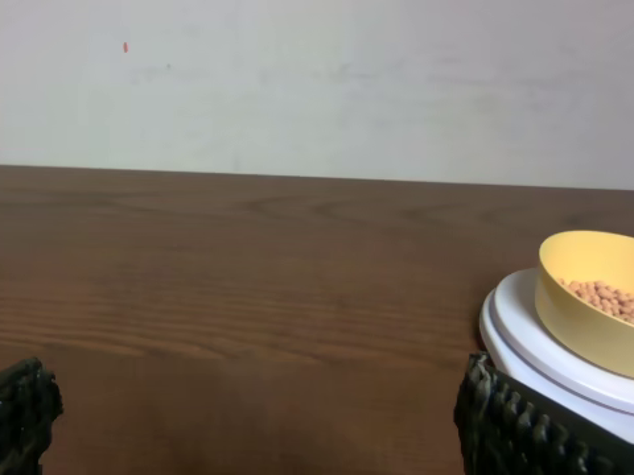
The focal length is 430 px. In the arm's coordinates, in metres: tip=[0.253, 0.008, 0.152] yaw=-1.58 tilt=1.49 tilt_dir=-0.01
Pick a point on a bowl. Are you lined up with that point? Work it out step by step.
Bowl: pixel (584, 256)
Spot straight below the gripper: below the picture
Offset right in the picture ≈ 0.253 m
Offset up in the picture ≈ 0.213 m
Picture right, in the arm's axes = (cos(yaw), sin(yaw)) = (cos(-1.58), sin(-1.58)) = (-0.009, -1.000)
Picture up, in the arm's axes = (-sin(yaw), cos(yaw)) = (1.000, -0.009)
Move = offset right · picture right + offset up · picture up = 0.253 · (-0.009, -1.000) + 0.213 · (1.000, -0.009) = (0.211, -0.255) m
Target = tip + move = (0.253, 0.008) + (0.211, -0.255) = (0.464, -0.247) m
Distance to move = √(0.211² + (-0.255)²) = 0.331 m
Lined up (within 0.02 m)? 0.331 ≥ 0.02, so no
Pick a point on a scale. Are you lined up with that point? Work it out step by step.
Scale: pixel (632, 407)
Spot straight below the gripper: below the picture
Offset right in the picture ≈ 0.225 m
Offset up in the picture ≈ 0.103 m
Picture right, in the arm's axes = (cos(yaw), sin(yaw)) = (cos(-1.58), sin(-1.58)) = (-0.009, -1.000)
Picture up, in the arm's axes = (-sin(yaw), cos(yaw)) = (1.000, -0.009)
Move = offset right · picture right + offset up · picture up = 0.225 · (-0.009, -1.000) + 0.103 · (1.000, -0.009) = (0.101, -0.226) m
Target = tip + move = (0.253, 0.008) + (0.101, -0.226) = (0.354, -0.218) m
Distance to move = √(0.101² + (-0.226)²) = 0.248 m
Lined up (within 0.02 m)? 0.248 ≥ 0.02, so no
